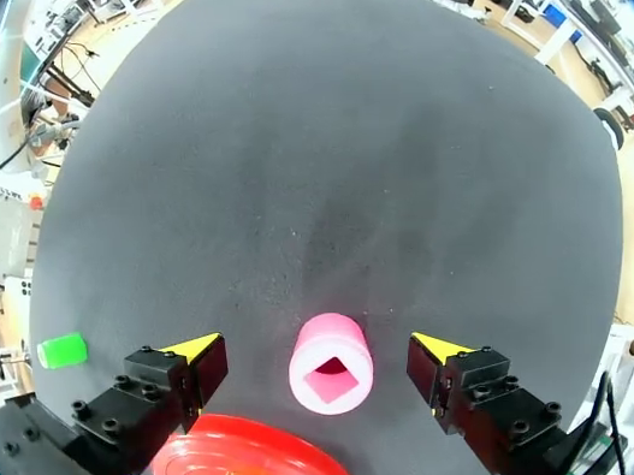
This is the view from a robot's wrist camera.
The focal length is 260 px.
**Question:** which one closer to camera, the spot at pixel (314, 308) or the spot at pixel (248, 105)?
**Answer:** The spot at pixel (314, 308)

**Question:** I'd like the distance from the camera to the spot at pixel (416, 417).
**Answer:** ~12.6 cm

**Question:** Which of the spot at pixel (195, 190) and the spot at pixel (457, 288) is at the front, depth-wise?
**Answer:** The spot at pixel (457, 288)

**Question:** what depth is the spot at pixel (327, 190) at
**Answer:** ~15.2 cm

**Question:** If I'm looking through this camera, how far away is the spot at pixel (432, 449)?
**Answer:** ~11.9 cm

**Question:** Let me check the distance from the spot at pixel (314, 308) to the spot at pixel (416, 417).
**Answer:** ~10.3 cm

